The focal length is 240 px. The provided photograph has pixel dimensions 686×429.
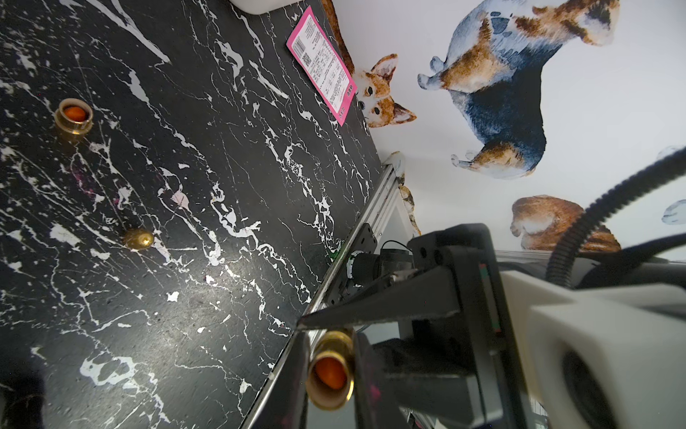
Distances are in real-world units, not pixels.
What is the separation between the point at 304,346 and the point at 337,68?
50.6 centimetres

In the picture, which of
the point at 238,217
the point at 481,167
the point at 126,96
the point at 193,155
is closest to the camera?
the point at 126,96

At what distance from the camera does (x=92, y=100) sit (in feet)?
0.671

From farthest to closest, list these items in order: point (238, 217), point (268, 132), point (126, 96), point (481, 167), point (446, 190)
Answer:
point (446, 190), point (481, 167), point (268, 132), point (238, 217), point (126, 96)

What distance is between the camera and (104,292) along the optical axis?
21.1 centimetres

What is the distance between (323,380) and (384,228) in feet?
1.816

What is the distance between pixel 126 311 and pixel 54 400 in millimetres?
69

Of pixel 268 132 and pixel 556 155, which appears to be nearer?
pixel 268 132

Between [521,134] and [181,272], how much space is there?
0.617 metres

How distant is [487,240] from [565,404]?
0.078 m

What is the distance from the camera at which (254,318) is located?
331 millimetres

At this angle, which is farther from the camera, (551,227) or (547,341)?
(551,227)

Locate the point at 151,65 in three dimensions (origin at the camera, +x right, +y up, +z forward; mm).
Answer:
(-198, 144, 239)

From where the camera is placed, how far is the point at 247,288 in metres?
0.324

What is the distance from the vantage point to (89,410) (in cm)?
20.4

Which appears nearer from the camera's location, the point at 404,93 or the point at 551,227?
the point at 404,93

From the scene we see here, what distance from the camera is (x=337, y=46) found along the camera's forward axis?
0.482m

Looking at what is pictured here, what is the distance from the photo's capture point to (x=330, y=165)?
0.466m

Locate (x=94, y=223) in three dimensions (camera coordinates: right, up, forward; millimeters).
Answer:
(-221, -7, 206)

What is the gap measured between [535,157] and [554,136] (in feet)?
0.153

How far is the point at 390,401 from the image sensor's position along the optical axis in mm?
64

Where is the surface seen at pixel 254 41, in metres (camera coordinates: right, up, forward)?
(-0.126, 0.231, 0.334)

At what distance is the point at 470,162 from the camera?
57.2 centimetres
